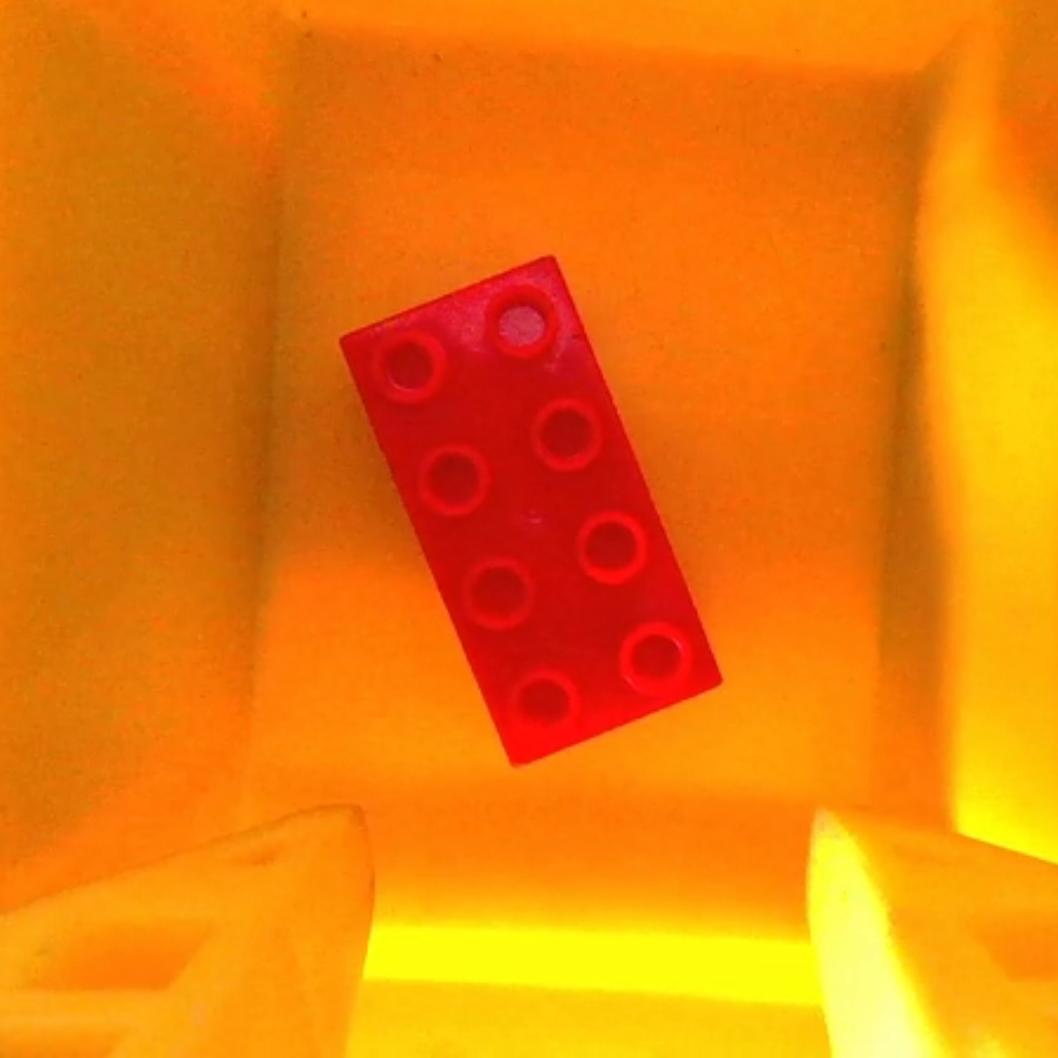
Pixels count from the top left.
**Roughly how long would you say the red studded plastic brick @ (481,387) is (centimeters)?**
about 6.2cm

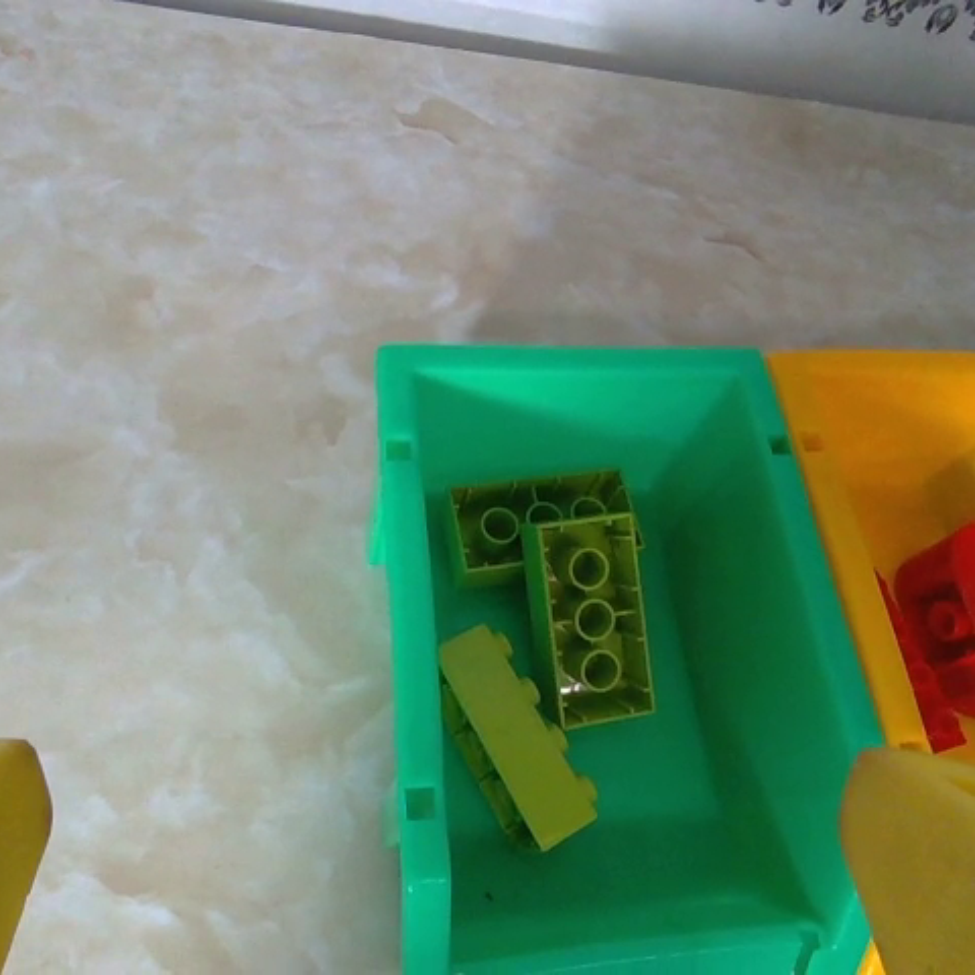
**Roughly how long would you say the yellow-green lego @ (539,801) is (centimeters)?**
about 6.3cm

